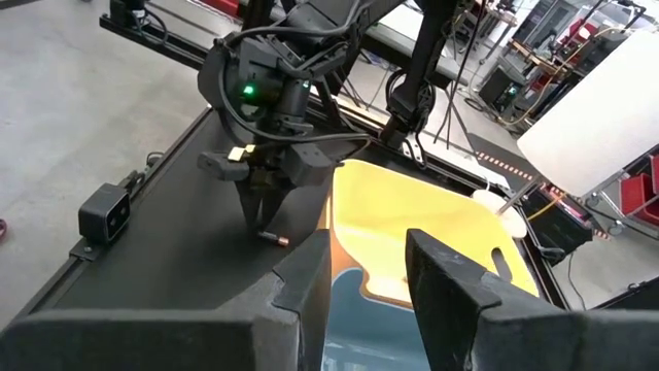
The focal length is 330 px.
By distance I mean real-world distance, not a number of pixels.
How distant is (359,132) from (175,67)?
6.597 ft

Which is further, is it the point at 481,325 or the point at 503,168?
the point at 503,168

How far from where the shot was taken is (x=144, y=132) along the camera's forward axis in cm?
171.2

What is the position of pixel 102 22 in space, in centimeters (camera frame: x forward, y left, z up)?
(66.2, 46.3, 33.3)

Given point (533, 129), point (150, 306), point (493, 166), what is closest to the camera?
point (150, 306)

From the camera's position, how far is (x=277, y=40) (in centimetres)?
34.2

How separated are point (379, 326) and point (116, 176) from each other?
147.9cm

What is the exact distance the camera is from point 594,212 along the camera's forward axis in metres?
3.59

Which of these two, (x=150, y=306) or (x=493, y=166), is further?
(x=493, y=166)

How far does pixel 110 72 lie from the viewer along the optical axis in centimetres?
194.3

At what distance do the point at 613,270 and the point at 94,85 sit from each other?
4213 millimetres

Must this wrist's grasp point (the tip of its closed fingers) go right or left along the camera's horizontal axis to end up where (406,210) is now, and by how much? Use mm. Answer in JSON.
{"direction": "right", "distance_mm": 106}

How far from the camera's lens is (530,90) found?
188.26 inches

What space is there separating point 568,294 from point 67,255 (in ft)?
9.78

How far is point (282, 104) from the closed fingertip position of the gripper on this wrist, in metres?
0.30

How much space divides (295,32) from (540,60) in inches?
209.64

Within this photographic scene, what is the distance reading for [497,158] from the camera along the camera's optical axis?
12.016ft

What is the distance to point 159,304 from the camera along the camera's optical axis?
345mm

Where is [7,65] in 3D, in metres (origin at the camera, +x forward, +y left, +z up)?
(1.663, 1.632, 0.618)

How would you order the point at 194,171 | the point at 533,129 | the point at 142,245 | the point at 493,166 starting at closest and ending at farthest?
the point at 142,245 < the point at 194,171 < the point at 533,129 < the point at 493,166

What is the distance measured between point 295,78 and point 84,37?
8.091ft

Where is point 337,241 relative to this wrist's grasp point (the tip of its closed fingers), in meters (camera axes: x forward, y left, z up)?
(0.238, 0.007, -0.036)

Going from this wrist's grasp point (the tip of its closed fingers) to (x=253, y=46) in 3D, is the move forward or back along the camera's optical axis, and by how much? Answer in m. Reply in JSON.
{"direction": "forward", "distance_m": 0.204}

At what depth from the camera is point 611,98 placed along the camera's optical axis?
54.2 cm

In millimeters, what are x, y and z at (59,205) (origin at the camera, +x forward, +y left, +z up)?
(1255, 1042, -63)

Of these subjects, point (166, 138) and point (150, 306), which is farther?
point (166, 138)

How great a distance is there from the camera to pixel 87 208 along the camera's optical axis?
0.33m
